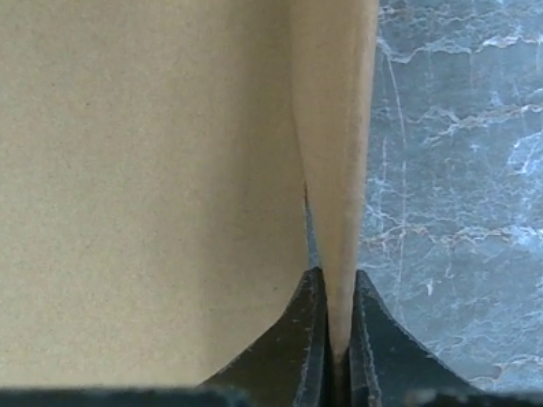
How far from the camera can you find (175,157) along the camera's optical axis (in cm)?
14.5

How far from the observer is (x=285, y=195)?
15.1 cm

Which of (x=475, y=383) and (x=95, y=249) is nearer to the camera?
(x=95, y=249)

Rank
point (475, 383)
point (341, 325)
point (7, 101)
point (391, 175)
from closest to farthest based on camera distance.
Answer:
point (341, 325), point (7, 101), point (391, 175), point (475, 383)

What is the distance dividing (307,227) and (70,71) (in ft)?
0.22

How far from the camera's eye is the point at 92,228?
14.4 cm

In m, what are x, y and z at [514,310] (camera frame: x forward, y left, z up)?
(0.187, -0.081, -0.036)

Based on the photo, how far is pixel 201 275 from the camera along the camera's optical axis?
5.94 inches

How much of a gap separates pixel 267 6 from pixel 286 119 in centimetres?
2.7

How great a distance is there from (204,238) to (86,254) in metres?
0.03

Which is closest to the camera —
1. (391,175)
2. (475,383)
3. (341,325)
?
(341,325)

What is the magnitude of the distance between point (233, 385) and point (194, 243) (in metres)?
0.07

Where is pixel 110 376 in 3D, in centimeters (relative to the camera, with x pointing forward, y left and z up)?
(15.2, 4.0, -4.3)

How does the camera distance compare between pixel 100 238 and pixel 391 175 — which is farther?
pixel 391 175

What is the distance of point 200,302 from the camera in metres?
0.15

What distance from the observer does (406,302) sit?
17.5cm

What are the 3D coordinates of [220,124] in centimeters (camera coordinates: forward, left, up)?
(14.6, 1.2, 1.9)

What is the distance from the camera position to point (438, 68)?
0.538ft

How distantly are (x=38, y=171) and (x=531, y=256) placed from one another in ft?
0.48

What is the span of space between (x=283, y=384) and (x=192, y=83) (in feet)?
0.28

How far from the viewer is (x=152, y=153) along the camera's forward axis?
143mm

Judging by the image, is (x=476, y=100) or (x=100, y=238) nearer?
(x=100, y=238)

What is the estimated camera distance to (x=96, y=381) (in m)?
0.15
